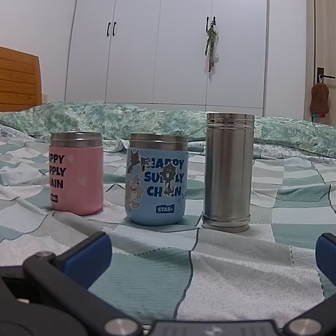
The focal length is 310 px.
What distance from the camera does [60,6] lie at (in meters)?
2.383

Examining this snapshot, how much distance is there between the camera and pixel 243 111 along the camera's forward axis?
2.238m

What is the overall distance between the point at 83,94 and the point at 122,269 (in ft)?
8.454

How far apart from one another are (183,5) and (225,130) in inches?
89.36

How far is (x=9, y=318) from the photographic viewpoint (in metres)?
0.057

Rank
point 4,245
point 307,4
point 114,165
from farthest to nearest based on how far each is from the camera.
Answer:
point 307,4 > point 114,165 > point 4,245

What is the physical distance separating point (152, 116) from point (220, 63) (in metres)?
1.166

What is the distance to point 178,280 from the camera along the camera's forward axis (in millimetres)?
237

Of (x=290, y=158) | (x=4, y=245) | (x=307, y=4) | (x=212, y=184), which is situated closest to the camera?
(x=4, y=245)

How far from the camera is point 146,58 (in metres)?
2.413

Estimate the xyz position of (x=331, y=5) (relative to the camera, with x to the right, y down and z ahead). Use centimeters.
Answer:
(121.4, -126.7, 192.7)

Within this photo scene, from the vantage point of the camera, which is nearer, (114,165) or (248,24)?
(114,165)

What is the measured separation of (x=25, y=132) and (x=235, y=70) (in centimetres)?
155.9

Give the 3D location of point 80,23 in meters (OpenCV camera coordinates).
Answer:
(-0.839, -1.290, 2.568)

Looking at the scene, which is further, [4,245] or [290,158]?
[290,158]

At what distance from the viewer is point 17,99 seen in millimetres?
1992

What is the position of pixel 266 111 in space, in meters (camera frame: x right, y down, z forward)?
(0.714, -0.420, 2.189)

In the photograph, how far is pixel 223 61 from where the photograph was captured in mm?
2235

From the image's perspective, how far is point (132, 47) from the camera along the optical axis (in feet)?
8.005

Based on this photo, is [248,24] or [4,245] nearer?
[4,245]

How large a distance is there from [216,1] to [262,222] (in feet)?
7.413

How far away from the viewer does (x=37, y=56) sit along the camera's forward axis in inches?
86.39

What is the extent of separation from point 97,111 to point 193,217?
3.697 ft
